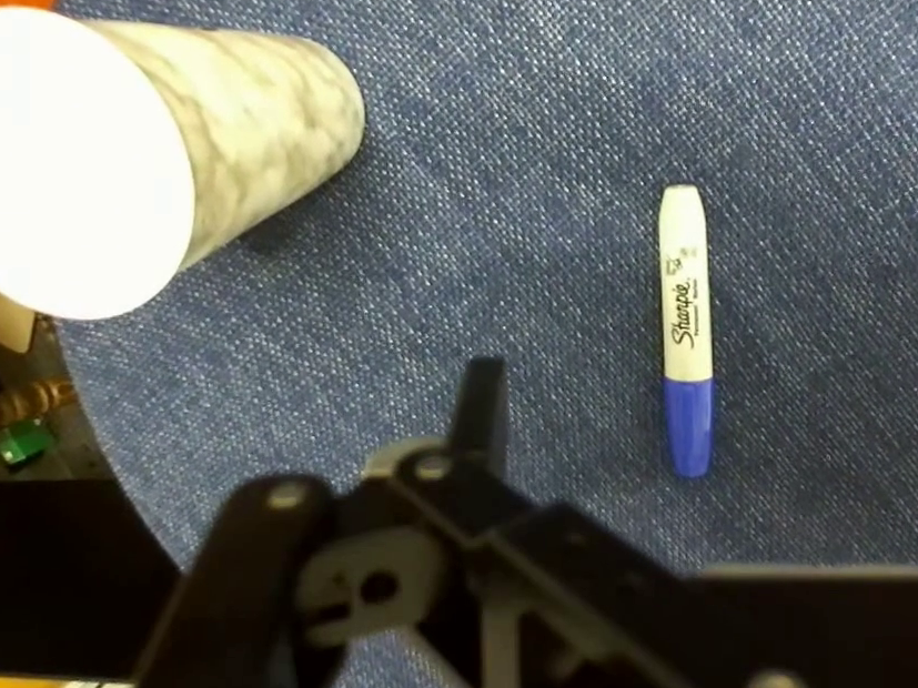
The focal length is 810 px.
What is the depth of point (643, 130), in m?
0.34
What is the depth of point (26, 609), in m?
1.16
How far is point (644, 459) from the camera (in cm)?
39.7
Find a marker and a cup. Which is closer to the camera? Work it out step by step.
Marker: pixel (688, 384), depth ≈ 36.4 cm
Cup: pixel (115, 140), depth ≈ 22.9 cm
Depths: 22.9 < 36.4
Closer: cup
